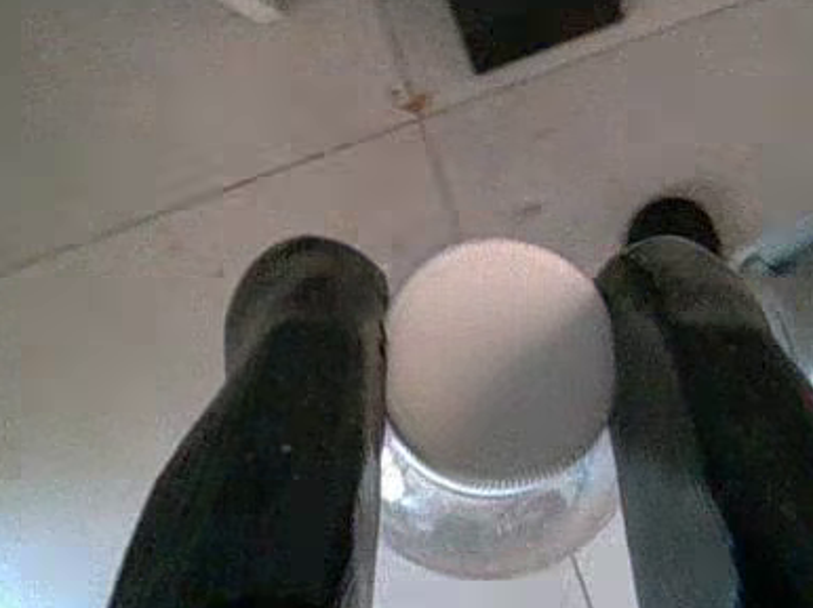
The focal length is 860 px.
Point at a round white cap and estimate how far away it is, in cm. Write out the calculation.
Pixel: (498, 348)
Edge pixels: (501, 240), (501, 482)
Size in the image = 482 − 240 = 242 px
True size ≈ 2.6 cm
Distance from the camera = focal length × true size / size in the image = 860 × 2.6 / 242 = 9.2 cm
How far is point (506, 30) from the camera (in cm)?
60.5
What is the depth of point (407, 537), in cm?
10.8
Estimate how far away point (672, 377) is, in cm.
7.3
